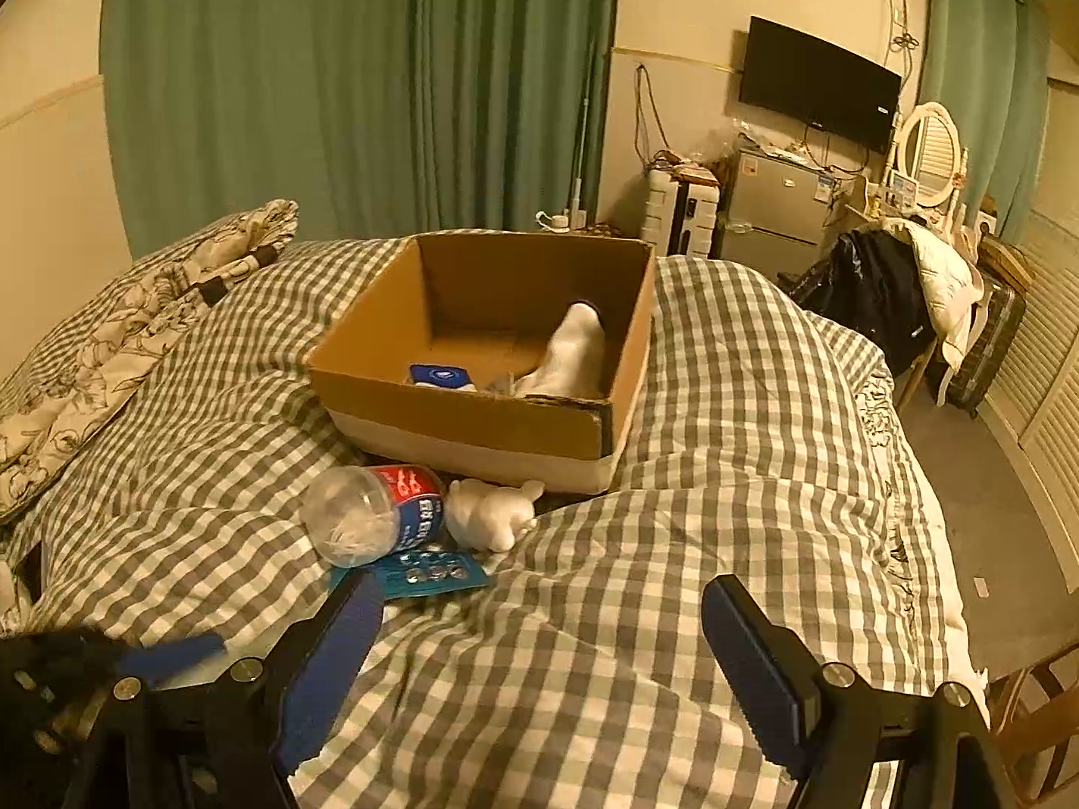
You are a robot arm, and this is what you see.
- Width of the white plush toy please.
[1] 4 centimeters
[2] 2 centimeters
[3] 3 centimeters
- 1
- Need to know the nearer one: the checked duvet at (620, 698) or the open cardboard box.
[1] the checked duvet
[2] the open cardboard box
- 1
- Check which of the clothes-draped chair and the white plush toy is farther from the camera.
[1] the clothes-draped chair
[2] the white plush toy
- 1
